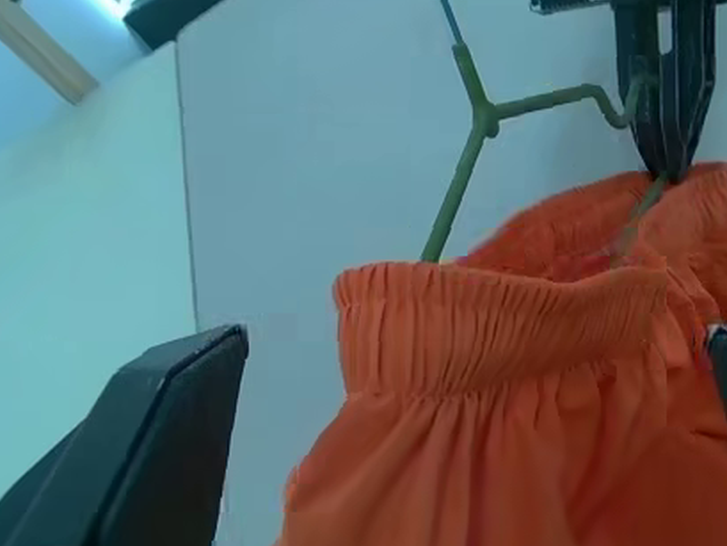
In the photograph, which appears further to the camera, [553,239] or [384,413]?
[553,239]

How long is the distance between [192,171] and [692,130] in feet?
1.20

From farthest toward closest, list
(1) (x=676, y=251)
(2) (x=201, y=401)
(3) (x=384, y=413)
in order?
(1) (x=676, y=251)
(3) (x=384, y=413)
(2) (x=201, y=401)

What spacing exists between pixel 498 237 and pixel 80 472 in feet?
0.76

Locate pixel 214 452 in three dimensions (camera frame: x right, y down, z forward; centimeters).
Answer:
(-1.9, 2.3, 8.9)

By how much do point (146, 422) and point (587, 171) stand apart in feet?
1.00

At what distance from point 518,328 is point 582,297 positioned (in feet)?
0.06

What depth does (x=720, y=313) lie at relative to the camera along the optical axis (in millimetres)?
252

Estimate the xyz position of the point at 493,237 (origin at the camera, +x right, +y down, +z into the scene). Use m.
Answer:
(0.052, -0.014, 0.281)

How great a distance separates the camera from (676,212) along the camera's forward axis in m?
0.27

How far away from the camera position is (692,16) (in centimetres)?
24.8

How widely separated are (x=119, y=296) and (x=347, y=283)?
1.242 ft

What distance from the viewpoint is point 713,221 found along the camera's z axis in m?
0.27

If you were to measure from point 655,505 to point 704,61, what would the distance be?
0.16 meters

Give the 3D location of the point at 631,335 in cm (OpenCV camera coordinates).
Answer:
(7.4, 1.7, 18.9)

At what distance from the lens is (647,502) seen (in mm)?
205

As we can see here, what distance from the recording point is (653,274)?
176 millimetres

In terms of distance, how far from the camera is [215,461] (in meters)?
0.09

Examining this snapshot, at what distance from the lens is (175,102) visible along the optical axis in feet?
2.00

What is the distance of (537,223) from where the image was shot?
0.917ft

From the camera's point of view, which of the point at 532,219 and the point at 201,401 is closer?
the point at 201,401

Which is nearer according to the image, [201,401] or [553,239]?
[201,401]

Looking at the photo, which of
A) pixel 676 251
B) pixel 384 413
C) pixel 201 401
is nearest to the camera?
pixel 201 401
